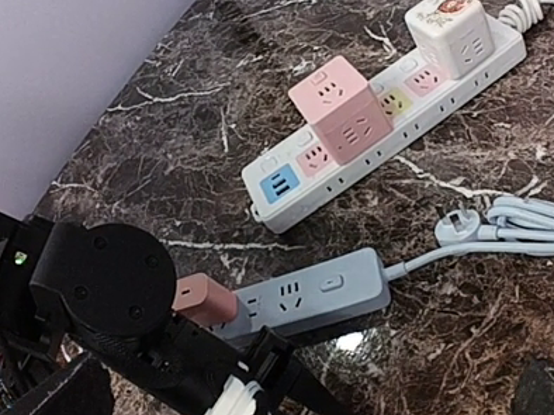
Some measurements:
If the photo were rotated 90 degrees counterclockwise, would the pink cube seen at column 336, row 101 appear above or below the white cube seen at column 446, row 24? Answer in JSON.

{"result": "below"}

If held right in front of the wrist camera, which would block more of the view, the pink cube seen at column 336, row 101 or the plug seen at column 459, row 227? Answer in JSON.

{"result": "the pink cube"}

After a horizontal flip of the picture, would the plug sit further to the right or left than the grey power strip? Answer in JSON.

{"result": "left"}

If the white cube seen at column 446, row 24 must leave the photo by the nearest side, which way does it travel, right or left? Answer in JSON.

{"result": "right"}

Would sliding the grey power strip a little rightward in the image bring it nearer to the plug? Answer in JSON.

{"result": "yes"}

